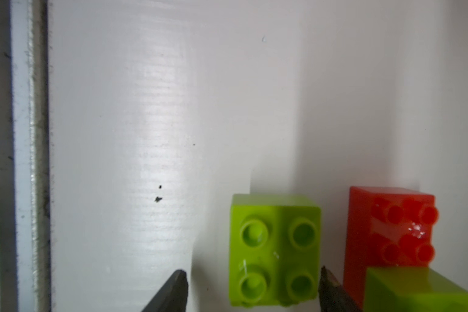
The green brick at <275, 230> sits 3.4 cm from the gripper's fingertips.
